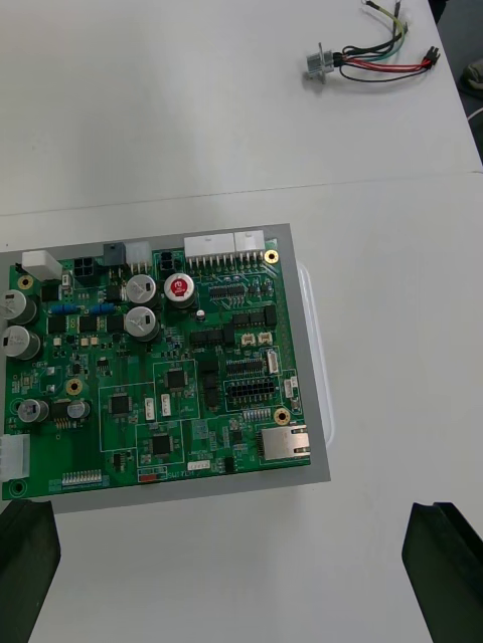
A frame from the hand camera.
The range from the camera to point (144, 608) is 31.8 cm.
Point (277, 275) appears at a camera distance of 25.2 cm.
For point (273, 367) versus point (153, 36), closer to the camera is point (273, 367).
